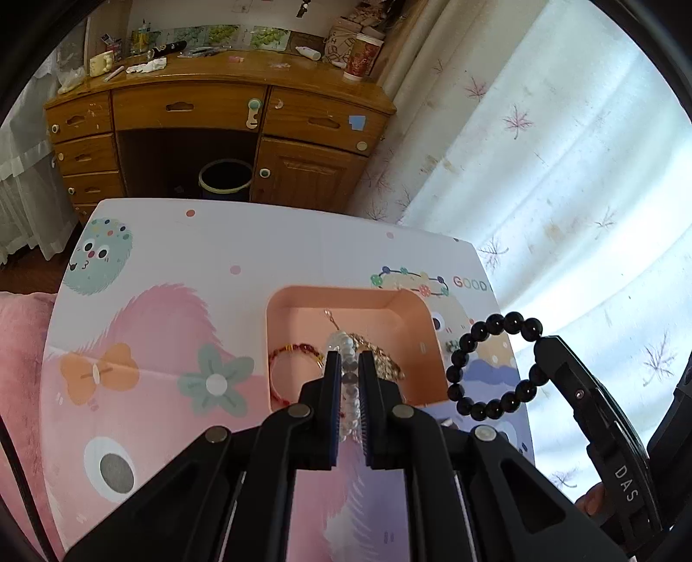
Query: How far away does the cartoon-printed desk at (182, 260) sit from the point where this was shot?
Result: Depth: 268 millimeters.
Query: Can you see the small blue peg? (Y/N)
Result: N
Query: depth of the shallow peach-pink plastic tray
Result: I'd say 301 millimeters.
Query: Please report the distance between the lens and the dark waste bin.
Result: I'd say 963 millimeters.
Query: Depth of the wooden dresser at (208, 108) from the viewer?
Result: 515 millimeters from the camera.
